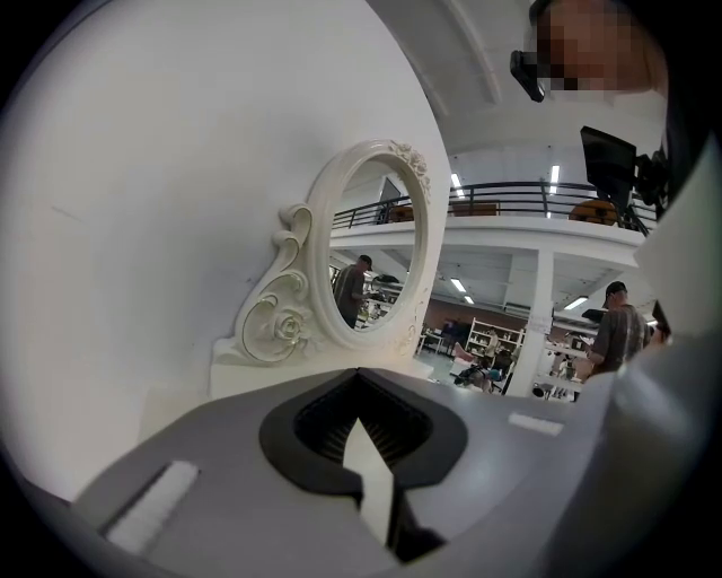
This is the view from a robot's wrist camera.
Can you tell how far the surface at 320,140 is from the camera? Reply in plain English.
Approximately 0.330 m.
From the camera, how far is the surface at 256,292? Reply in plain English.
It's 0.281 m away.
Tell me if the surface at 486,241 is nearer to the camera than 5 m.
yes
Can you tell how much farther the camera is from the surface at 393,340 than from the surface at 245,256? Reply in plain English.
About 0.325 m.
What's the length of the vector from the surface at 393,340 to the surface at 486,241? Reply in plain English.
Roughly 2.569 m.
